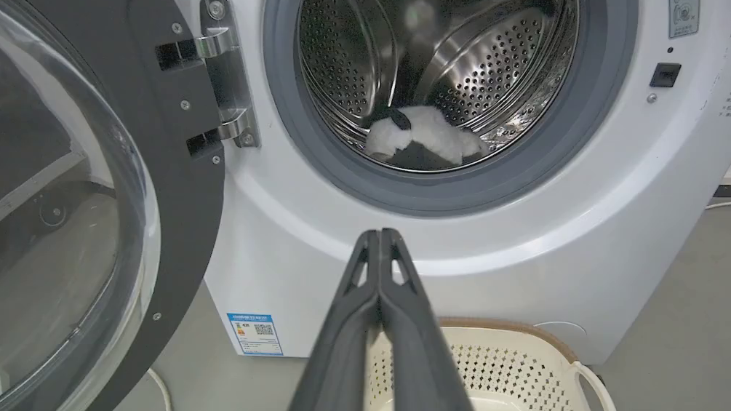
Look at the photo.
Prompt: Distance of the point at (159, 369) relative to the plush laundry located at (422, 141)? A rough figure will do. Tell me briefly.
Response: Roughly 59cm in a straight line.

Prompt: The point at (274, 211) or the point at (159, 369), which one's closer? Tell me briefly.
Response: The nearer one is the point at (274, 211).

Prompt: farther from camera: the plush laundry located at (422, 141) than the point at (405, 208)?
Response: Yes.

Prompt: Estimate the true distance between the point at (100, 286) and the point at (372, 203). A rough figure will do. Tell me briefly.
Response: It's about 27cm.

